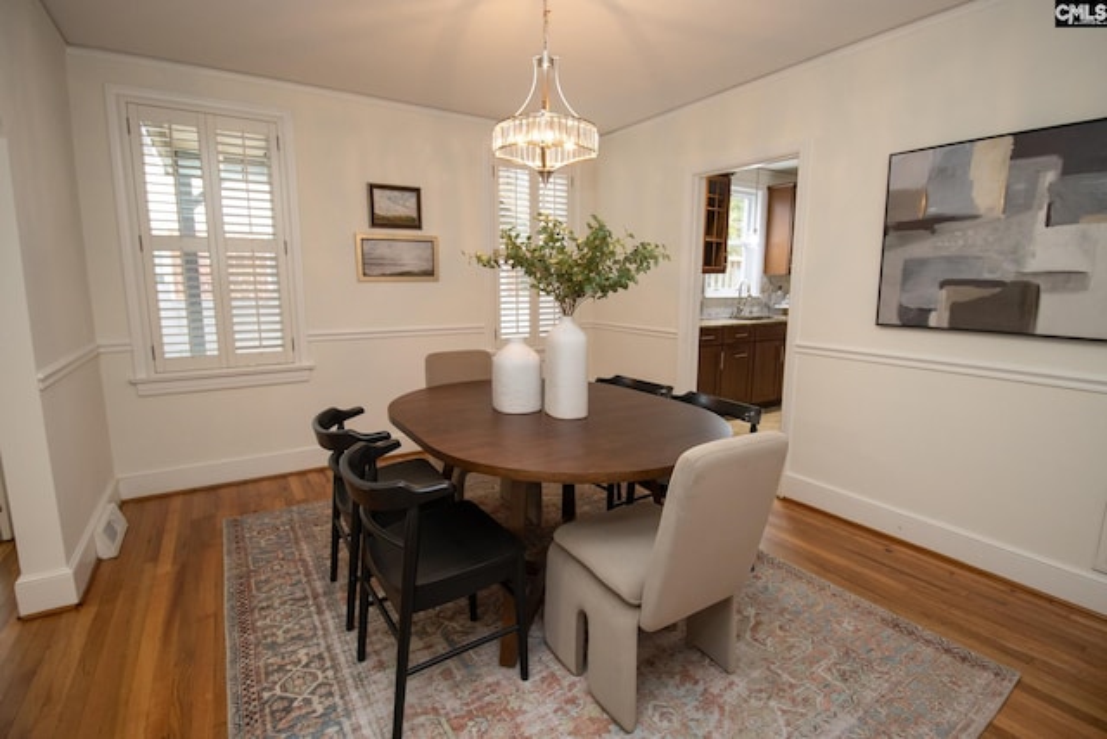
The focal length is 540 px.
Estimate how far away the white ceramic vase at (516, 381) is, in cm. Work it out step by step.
Edges: (515, 338), (518, 415)
Physical size ≈ 32.1 cm
Size in pixels = √((518 - 515)² + (415 - 338)²) = 77 px
Depth = focal length · physical size / size in pixels = 540 · 32.1 / 77 = 225.1 cm
